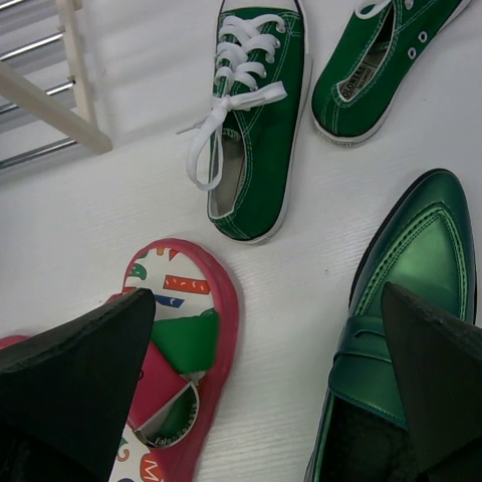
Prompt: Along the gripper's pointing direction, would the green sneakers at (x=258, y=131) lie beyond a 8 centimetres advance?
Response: Yes

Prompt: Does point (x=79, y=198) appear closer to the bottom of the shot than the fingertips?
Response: No

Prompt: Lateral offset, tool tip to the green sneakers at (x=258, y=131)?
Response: 1.1 centimetres to the left

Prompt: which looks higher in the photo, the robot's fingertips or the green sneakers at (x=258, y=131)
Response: The green sneakers at (x=258, y=131)

